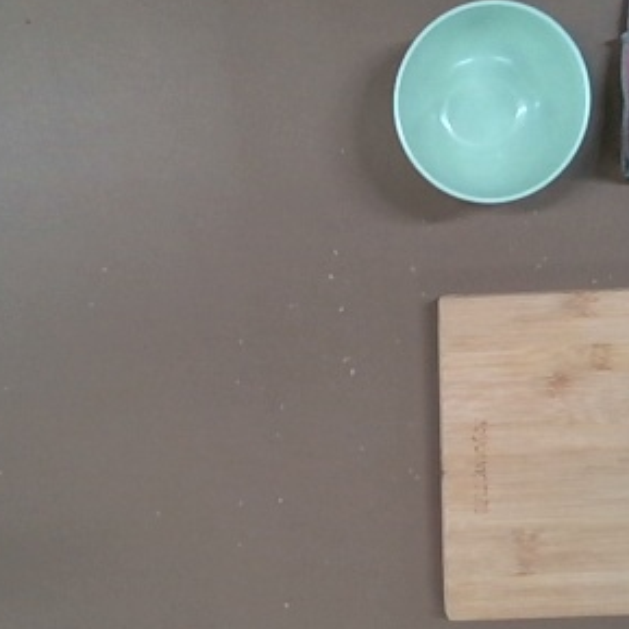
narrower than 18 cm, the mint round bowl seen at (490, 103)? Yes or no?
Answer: yes
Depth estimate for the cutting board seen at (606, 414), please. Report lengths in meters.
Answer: That's 0.59 m.
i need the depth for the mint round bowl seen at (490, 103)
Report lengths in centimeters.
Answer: 55 cm.
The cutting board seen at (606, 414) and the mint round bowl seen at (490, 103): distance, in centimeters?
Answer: I get 23 cm.
